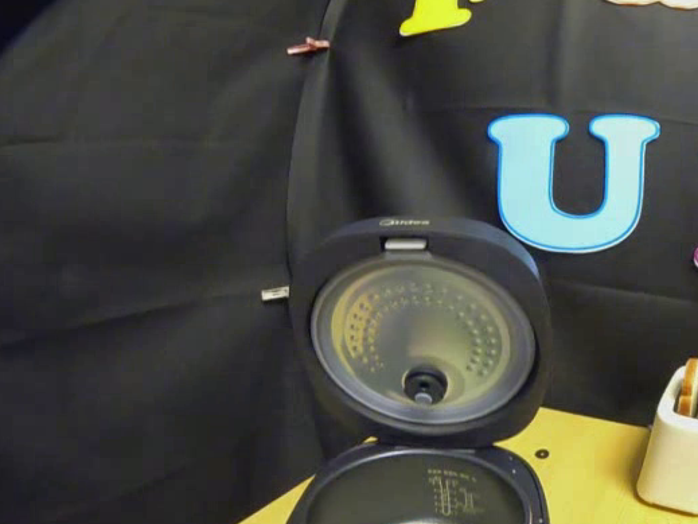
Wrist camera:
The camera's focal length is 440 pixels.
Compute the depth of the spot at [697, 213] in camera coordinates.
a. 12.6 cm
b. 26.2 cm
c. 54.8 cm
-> c
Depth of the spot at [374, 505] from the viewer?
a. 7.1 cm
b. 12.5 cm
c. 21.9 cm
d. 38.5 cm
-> d
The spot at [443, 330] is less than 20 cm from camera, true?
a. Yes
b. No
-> b
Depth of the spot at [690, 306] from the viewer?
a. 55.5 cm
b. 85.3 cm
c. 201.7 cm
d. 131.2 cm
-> a
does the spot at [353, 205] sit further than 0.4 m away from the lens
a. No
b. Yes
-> b
